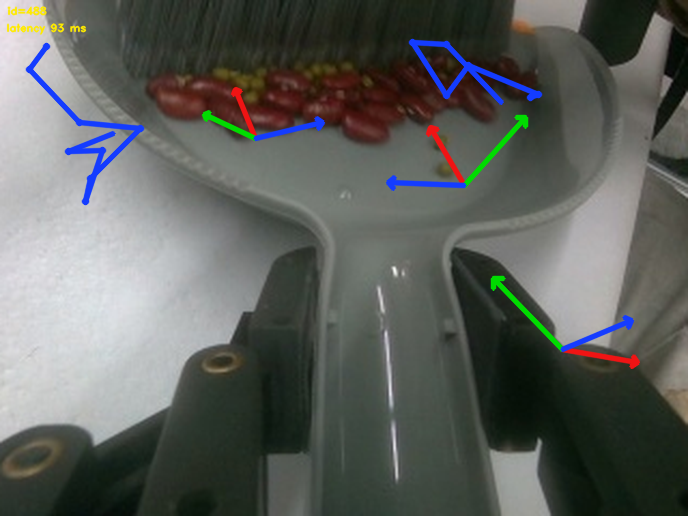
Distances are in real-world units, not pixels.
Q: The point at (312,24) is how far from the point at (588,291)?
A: about 0.129 metres
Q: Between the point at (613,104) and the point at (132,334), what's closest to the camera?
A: the point at (132,334)
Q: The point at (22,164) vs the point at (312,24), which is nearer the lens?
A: the point at (22,164)
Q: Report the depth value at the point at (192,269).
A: about 0.127 metres
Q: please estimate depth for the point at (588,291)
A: about 0.155 metres
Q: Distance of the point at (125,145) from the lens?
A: about 0.133 metres
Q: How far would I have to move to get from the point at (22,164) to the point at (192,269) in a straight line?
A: about 0.057 metres
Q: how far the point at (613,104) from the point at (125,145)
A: about 0.161 metres
